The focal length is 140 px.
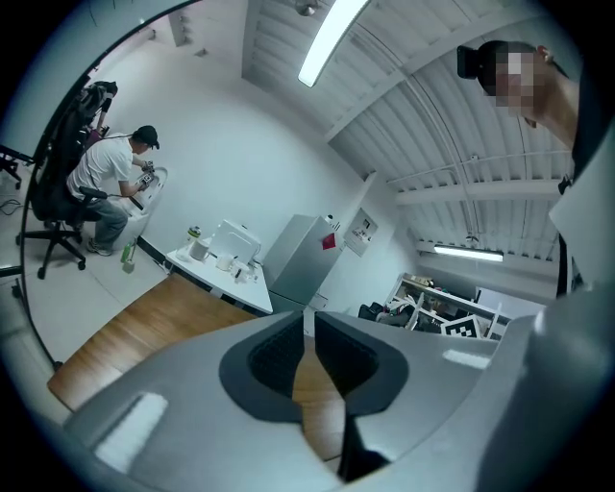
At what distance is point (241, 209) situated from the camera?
1.591m

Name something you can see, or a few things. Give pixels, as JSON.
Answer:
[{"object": "tube light", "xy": [328, 42]}]

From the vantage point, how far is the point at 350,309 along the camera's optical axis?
229.8 centimetres

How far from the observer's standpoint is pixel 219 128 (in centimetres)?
129.4

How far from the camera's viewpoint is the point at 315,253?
4.785 ft

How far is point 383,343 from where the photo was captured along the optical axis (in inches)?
2.41

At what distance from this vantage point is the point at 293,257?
4.454ft

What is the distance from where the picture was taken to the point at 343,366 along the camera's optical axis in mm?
75

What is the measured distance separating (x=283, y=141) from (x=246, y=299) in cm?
186.5

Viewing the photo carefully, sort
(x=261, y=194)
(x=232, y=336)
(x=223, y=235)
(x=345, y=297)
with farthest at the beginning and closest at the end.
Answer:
(x=345, y=297) → (x=261, y=194) → (x=223, y=235) → (x=232, y=336)

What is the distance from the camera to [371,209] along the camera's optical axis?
217.1cm

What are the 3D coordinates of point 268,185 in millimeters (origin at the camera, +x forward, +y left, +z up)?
(1660, 485, 726)

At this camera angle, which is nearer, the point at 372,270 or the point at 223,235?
the point at 223,235

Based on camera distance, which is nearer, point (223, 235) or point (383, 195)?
point (223, 235)

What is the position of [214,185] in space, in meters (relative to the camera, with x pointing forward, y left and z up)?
(1.430, 1.075, 0.684)

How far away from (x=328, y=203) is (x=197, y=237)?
5.503ft

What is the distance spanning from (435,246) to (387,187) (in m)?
1.411

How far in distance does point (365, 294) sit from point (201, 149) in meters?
3.209
